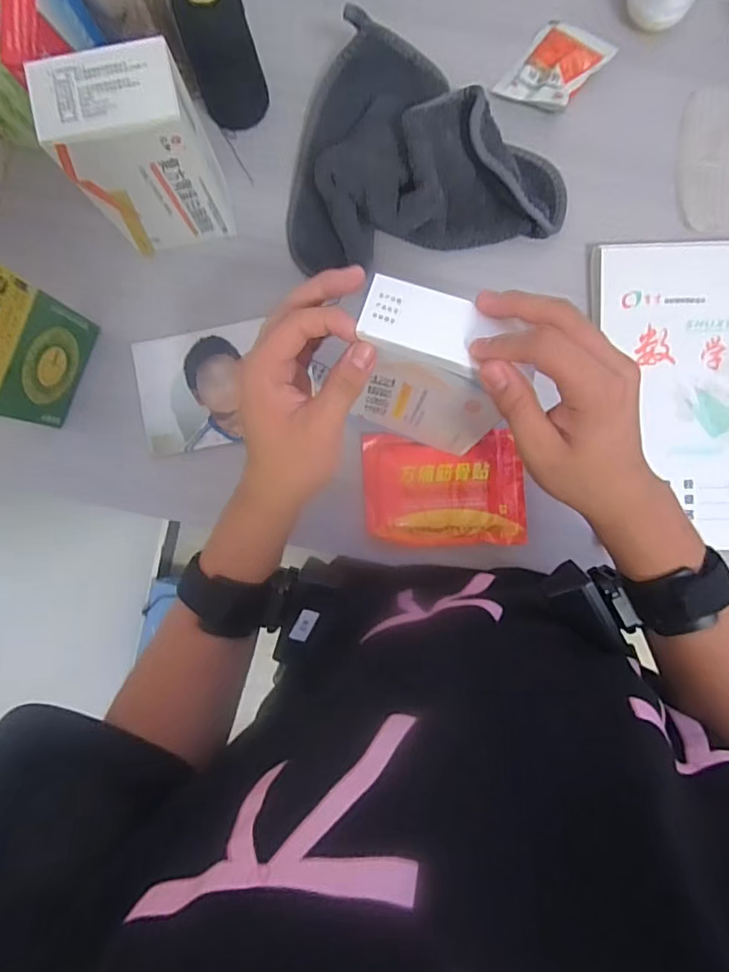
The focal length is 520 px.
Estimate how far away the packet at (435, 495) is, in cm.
44.8
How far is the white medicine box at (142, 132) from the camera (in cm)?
38.2
